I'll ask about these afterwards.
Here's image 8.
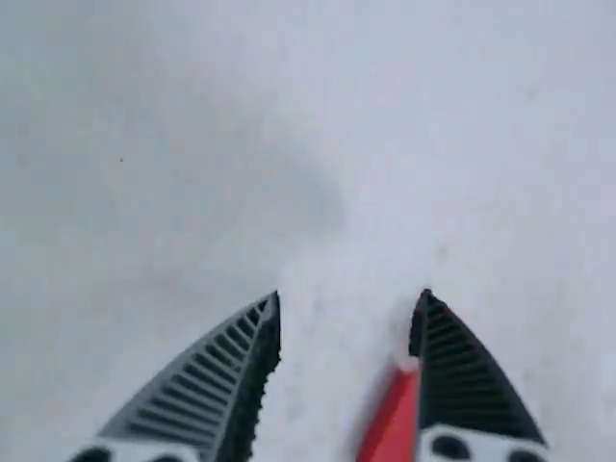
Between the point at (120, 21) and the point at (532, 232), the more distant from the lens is the point at (532, 232).
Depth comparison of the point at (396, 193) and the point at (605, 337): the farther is the point at (605, 337).
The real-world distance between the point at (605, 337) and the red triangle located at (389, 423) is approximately 0.113 m.
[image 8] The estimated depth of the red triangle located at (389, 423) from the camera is 0.153 m.
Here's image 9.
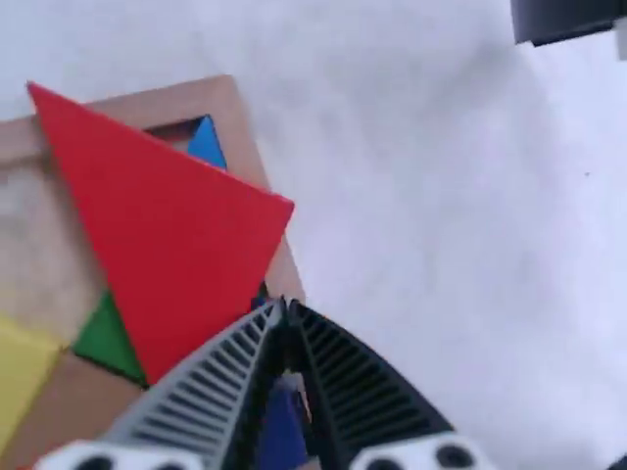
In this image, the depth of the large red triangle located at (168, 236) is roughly 0.112 m.
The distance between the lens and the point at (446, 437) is 0.077 m.
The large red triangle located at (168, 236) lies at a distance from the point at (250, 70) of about 0.055 m.
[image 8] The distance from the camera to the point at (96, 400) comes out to 0.135 m.
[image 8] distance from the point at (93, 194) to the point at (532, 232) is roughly 0.169 m
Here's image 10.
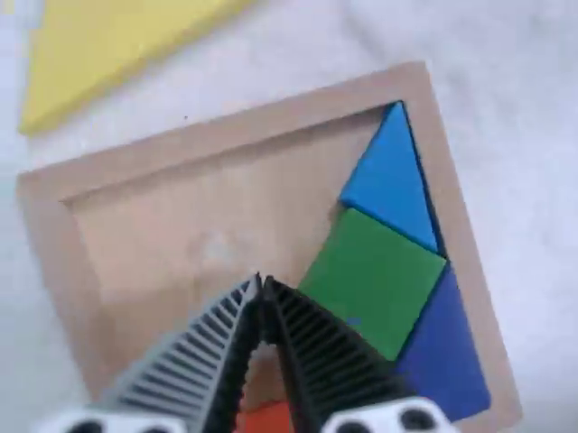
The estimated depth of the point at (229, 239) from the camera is 0.125 m.
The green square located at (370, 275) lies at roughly 0.122 m from the camera.
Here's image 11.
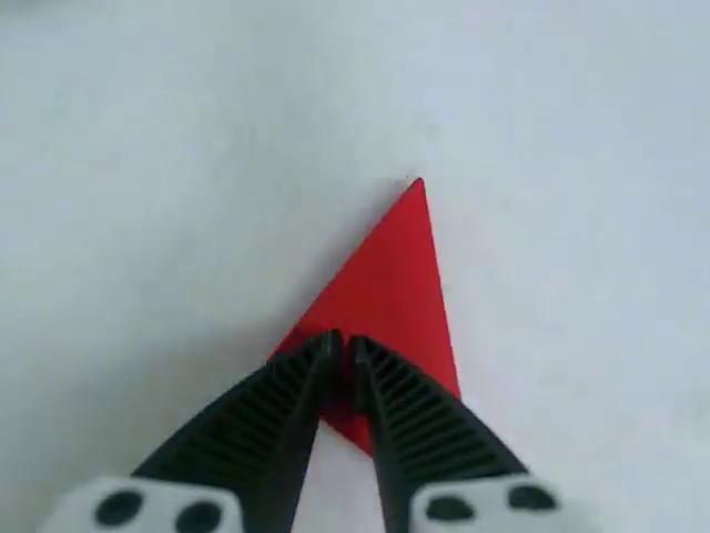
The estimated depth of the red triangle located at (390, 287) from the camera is 0.139 m.
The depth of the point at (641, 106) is 0.167 m.
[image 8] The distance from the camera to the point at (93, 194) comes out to 0.137 m.
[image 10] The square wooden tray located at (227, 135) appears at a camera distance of 0.120 m.
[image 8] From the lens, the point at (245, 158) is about 0.150 m away.
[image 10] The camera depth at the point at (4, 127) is 0.120 m.
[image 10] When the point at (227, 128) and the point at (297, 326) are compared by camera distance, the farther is the point at (227, 128).
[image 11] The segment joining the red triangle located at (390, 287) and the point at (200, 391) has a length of 0.059 m.
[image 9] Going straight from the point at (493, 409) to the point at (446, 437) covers 0.077 m.
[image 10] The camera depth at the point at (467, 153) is 0.134 m.
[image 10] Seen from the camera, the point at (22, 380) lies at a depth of 0.121 m.
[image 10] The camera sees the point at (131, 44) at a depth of 0.115 m.
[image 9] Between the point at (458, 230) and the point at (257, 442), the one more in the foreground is the point at (257, 442).
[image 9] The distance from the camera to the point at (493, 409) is 0.143 m.
